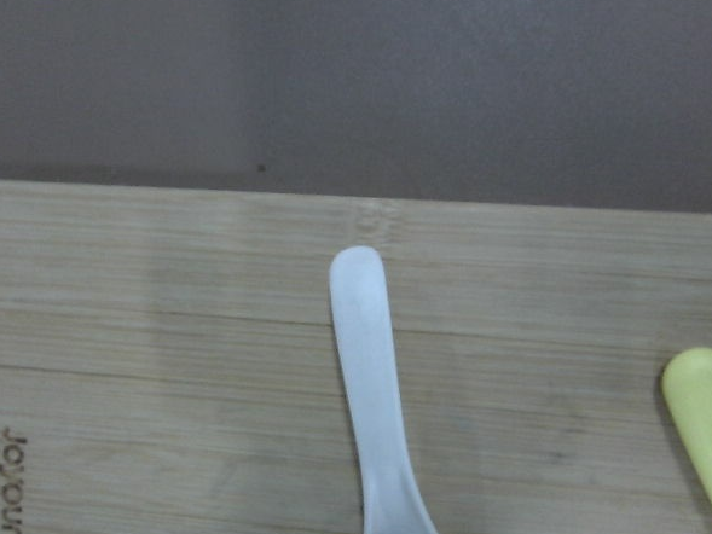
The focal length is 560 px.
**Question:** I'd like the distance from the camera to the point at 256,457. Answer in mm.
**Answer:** 186 millimetres

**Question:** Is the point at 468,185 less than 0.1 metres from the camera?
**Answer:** Nope

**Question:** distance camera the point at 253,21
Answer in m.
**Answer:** 0.197 metres

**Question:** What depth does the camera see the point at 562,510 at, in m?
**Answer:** 0.175 metres

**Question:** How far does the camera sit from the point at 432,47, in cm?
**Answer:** 19.0 centimetres

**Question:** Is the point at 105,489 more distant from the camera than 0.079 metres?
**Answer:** Yep

